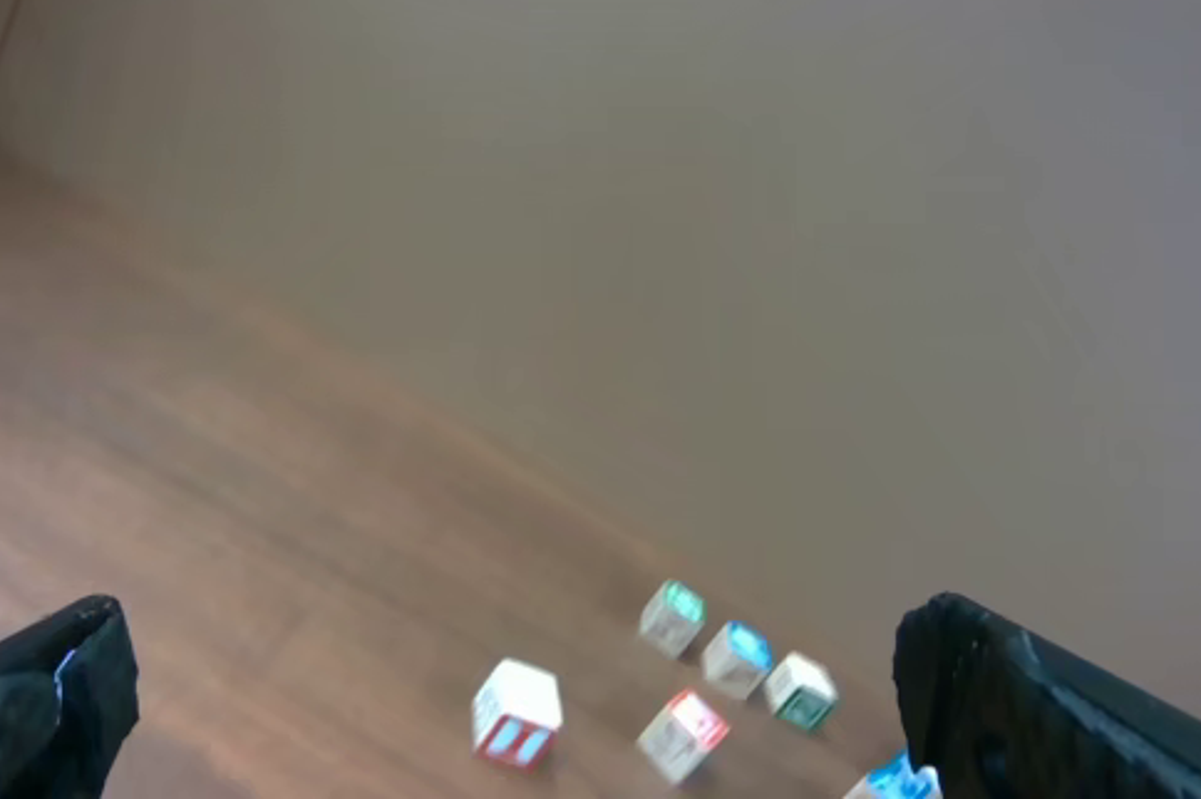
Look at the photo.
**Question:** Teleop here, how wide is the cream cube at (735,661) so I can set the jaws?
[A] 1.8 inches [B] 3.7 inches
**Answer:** [A] 1.8 inches

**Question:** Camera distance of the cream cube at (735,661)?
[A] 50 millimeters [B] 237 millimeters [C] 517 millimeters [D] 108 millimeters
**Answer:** [C] 517 millimeters

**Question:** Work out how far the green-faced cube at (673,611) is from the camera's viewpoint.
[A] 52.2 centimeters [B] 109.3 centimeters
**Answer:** [A] 52.2 centimeters

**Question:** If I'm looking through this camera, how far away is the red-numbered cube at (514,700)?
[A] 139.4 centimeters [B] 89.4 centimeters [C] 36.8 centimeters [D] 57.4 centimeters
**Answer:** [C] 36.8 centimeters

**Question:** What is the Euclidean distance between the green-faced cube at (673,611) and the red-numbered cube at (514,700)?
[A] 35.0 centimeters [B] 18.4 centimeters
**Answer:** [B] 18.4 centimeters

